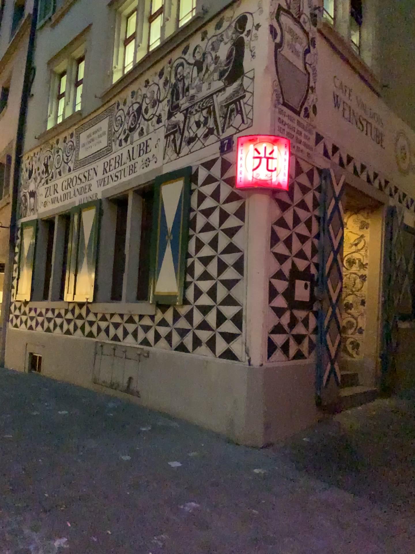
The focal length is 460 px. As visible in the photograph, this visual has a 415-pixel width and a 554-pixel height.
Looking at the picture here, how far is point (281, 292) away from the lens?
15.0 feet

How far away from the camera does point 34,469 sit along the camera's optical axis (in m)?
3.35

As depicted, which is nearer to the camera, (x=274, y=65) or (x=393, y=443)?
(x=393, y=443)

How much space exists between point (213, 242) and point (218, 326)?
0.88 m

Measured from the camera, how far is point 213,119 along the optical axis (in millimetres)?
4945

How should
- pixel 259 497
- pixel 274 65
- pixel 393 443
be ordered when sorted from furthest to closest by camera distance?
1. pixel 274 65
2. pixel 393 443
3. pixel 259 497

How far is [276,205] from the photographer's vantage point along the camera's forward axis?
15.0 feet

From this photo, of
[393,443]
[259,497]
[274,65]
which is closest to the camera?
[259,497]

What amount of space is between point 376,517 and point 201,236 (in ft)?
9.96

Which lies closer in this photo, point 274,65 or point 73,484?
point 73,484

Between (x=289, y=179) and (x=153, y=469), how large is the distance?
9.69 feet

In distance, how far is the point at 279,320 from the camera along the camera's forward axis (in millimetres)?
4570

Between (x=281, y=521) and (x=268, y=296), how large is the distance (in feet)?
6.99

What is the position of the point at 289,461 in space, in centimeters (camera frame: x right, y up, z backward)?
(69, -158, -383)

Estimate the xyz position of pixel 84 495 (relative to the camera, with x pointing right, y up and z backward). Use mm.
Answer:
(-792, -1452, -2969)

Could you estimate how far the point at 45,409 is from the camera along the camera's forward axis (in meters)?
4.97

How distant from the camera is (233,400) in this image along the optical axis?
4379 millimetres

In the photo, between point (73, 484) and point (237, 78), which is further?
point (237, 78)

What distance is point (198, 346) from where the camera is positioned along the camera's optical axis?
191 inches

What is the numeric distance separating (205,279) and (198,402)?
50.5 inches

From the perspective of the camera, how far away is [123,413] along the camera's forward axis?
4.98 m

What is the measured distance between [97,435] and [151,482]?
1149mm

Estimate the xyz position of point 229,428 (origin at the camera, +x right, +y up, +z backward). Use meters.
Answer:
(0.21, -1.50, -4.37)
